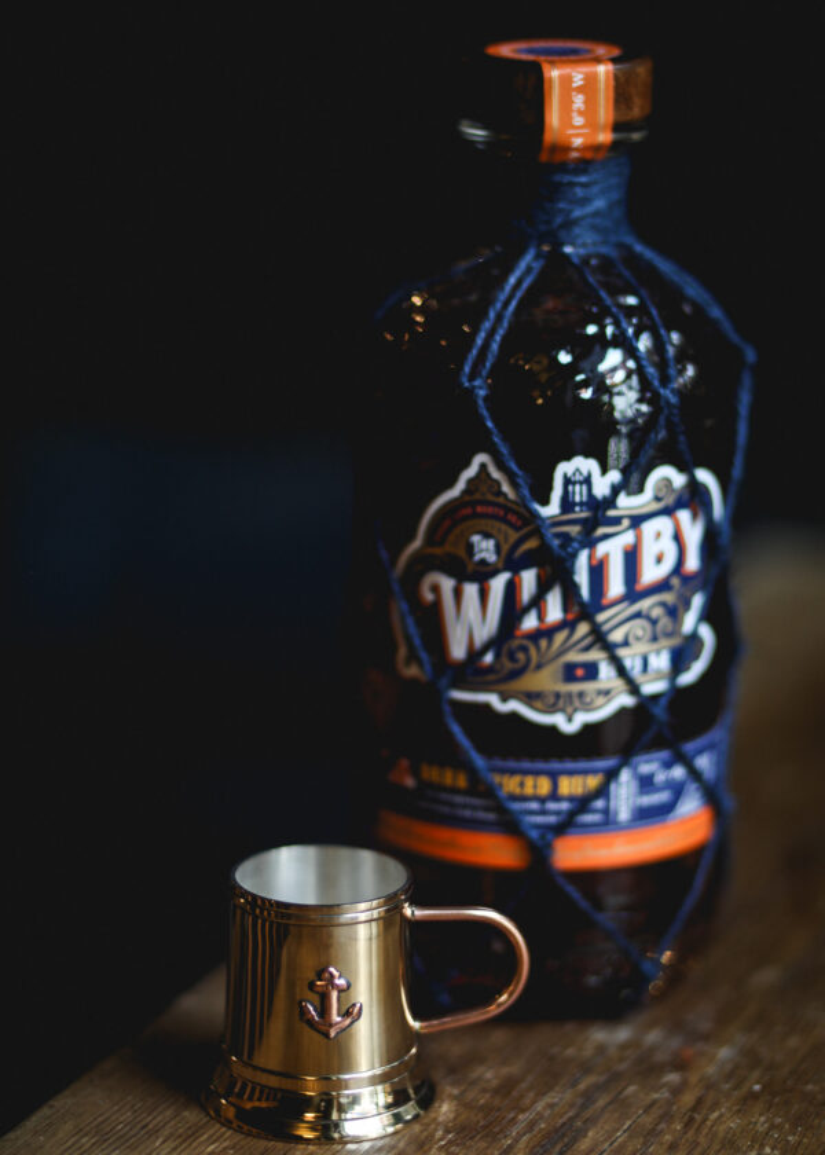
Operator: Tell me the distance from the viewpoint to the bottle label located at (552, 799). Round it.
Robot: 54 cm.
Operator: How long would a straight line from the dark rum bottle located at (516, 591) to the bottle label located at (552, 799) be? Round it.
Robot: 5 cm.
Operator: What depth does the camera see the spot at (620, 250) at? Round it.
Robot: 56 cm.
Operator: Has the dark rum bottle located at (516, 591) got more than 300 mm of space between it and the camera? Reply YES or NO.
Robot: YES.
